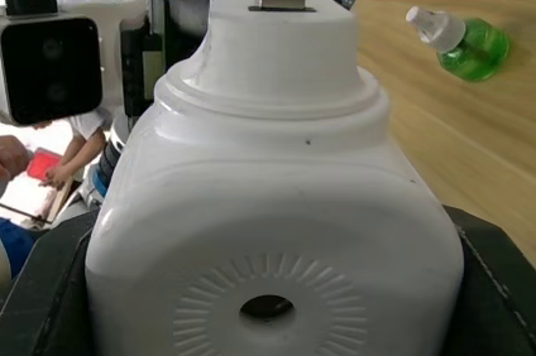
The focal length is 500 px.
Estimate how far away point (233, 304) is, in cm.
7.4
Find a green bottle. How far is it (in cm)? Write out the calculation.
Pixel: (473, 49)
Edges: (407, 16), (501, 63)
Size in the image = √((501 - 407)² + (63 - 16)²) = 105 px
True size ≈ 7.8 cm
Depth = focal length × true size / size in the image = 500 × 7.8 / 105 = 37.1 cm
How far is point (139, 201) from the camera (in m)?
0.07
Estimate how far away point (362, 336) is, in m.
0.08
